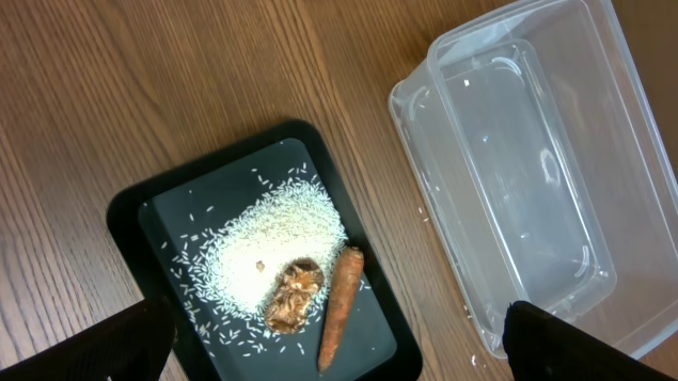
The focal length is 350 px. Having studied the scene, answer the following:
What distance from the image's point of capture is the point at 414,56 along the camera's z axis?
1.220 feet

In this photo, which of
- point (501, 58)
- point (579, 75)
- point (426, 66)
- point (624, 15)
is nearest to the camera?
point (426, 66)

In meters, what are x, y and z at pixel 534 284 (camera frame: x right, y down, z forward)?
(0.226, 0.109, 0.397)

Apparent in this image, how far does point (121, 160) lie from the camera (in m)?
0.31

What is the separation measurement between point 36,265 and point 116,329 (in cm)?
30.4

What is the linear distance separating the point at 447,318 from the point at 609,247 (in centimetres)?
21.8

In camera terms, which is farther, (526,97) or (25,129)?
(526,97)

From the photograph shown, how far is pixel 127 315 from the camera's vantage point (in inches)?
3.05

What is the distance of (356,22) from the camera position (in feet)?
1.18

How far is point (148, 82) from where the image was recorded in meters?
0.31

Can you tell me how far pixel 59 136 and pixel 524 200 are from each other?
46.7 cm

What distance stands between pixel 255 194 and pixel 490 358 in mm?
315

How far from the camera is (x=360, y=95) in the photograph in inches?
14.05

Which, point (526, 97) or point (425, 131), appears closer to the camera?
point (425, 131)

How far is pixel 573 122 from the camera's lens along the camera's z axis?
380 millimetres

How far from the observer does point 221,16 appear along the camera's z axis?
0.33 metres

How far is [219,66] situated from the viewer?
32.7cm

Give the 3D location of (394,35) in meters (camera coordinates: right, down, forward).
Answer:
(0.059, -0.164, 0.368)

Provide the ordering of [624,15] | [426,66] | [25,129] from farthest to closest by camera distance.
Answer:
1. [624,15]
2. [25,129]
3. [426,66]

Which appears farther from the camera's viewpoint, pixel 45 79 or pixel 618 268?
pixel 618 268

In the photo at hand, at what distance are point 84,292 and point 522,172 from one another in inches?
17.88

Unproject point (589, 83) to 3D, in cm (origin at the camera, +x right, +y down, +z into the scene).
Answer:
(25.0, -10.6, 34.1)

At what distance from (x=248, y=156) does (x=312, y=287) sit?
138 mm
